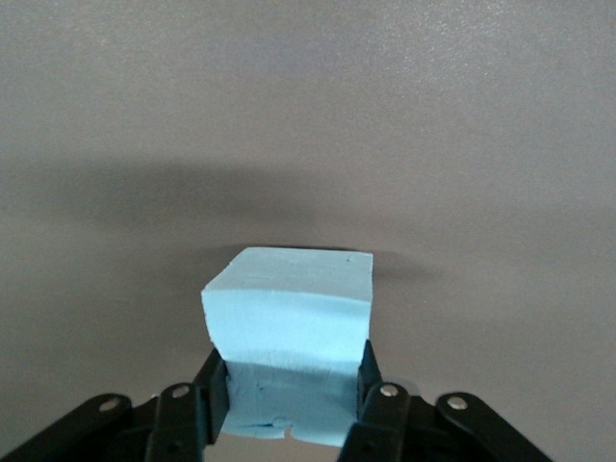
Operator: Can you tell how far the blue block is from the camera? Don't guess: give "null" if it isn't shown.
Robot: approx. 5.0 inches
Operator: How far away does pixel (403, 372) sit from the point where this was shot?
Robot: approx. 8.8 inches
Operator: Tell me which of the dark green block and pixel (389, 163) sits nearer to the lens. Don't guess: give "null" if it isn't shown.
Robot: null
